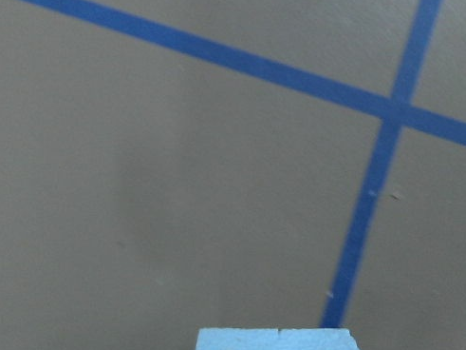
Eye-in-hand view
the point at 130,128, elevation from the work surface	0.0 centimeters
